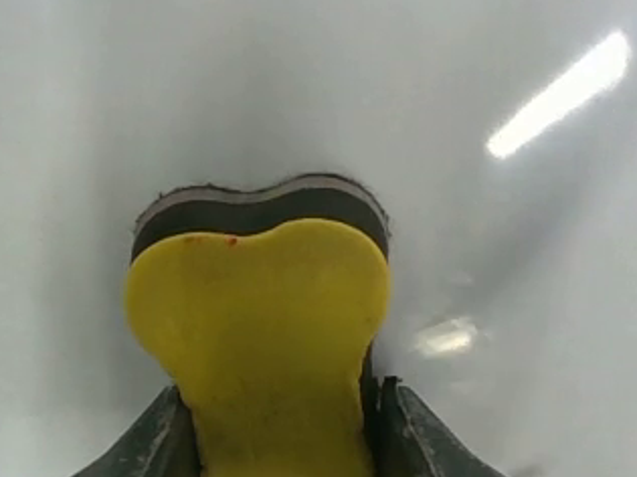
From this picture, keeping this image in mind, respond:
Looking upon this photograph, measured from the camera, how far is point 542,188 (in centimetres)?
13.7

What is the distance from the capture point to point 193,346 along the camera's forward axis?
0.409 feet

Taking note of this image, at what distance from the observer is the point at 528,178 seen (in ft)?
0.445

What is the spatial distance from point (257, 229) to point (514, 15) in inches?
1.81

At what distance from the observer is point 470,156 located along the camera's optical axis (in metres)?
0.133

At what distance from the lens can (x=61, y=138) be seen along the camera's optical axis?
0.420ft

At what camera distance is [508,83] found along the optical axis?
12.8cm

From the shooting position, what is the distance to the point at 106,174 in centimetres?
13.1

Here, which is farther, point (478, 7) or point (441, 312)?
point (441, 312)

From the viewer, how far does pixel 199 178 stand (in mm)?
133

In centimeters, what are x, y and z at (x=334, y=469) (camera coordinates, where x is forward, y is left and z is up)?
(13.6, -0.3, -3.7)

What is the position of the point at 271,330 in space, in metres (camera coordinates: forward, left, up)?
(0.124, 0.007, -0.013)

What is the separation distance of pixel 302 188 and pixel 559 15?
0.043m

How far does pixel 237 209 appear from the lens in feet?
0.405

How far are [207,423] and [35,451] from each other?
47mm

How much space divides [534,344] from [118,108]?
0.263ft

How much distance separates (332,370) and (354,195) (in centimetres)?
2.6

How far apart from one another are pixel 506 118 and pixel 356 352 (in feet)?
0.134

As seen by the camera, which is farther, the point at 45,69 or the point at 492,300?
the point at 492,300

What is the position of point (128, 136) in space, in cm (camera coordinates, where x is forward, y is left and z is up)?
(12.9, 2.8, 1.5)
